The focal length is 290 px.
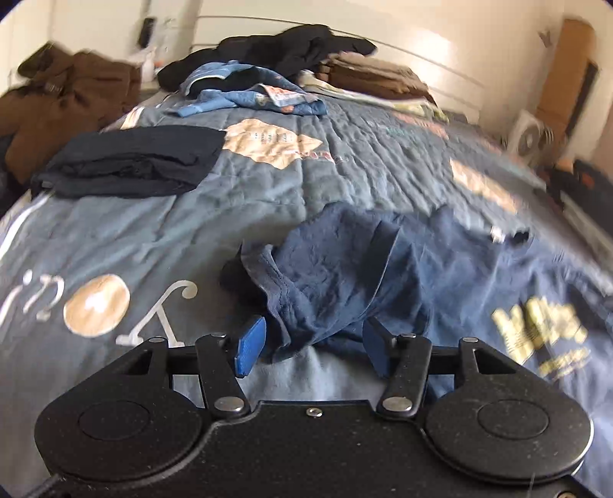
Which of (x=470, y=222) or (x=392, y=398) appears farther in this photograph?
(x=470, y=222)

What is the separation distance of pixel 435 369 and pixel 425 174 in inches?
21.36

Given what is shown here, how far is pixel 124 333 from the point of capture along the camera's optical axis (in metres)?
0.169

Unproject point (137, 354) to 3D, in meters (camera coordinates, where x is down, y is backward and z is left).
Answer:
(0.034, -0.078, 0.058)

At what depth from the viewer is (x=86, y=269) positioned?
0.196 metres

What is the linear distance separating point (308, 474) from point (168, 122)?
626mm

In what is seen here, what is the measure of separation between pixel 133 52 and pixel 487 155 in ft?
6.044

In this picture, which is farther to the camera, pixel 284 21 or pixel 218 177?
pixel 284 21

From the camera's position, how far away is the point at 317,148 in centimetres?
51.9

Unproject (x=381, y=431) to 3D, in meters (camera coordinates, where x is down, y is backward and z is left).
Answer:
(0.039, -0.052, -0.015)

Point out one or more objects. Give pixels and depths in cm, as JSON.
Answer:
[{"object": "bed", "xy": [268, 183], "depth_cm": 37.1}, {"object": "dark folded garment", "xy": [127, 161], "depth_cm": 30.2}]

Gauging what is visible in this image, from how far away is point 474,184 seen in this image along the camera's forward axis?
1.994 feet

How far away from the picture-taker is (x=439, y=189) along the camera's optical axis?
1.674ft

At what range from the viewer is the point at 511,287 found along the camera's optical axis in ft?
1.021

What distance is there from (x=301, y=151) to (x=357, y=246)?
0.308 meters

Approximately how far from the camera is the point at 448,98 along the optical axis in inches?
54.74

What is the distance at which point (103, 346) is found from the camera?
15.5cm

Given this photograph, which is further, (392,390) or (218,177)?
(218,177)
